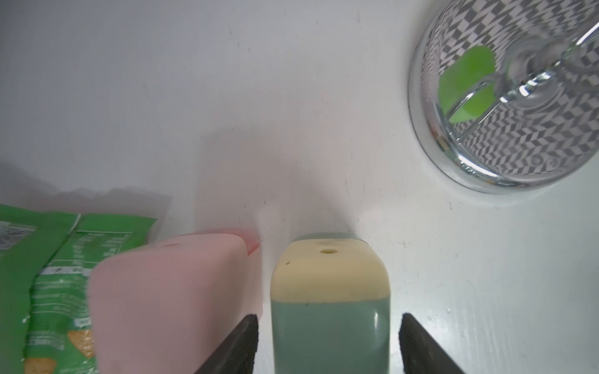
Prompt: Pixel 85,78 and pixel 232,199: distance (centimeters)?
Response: 14.8

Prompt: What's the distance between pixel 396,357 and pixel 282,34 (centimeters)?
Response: 26.4

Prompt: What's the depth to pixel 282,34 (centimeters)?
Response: 16.8

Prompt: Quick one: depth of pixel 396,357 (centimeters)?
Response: 17.2

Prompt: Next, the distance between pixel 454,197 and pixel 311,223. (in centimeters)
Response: 11.7

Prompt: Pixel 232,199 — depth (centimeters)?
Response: 17.0

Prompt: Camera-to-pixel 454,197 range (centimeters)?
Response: 17.0

